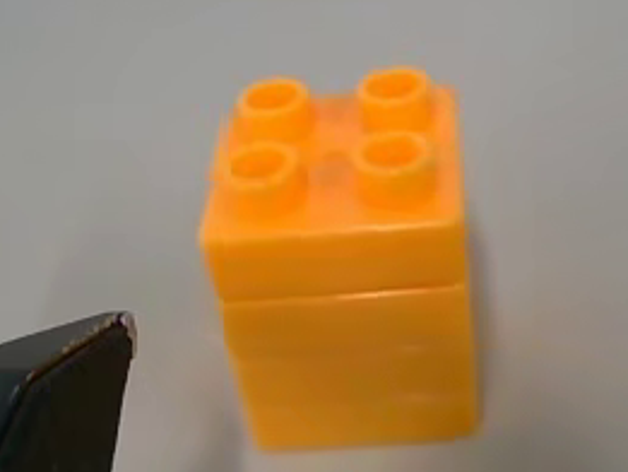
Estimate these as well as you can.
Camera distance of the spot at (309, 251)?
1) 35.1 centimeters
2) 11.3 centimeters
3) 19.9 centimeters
2
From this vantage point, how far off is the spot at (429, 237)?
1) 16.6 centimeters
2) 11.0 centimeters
2
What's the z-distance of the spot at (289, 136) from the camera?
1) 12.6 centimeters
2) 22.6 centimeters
1
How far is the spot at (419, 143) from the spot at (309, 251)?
1.9 centimeters.
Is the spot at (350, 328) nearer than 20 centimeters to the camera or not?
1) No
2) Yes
2
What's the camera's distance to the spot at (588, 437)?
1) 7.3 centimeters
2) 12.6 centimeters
2
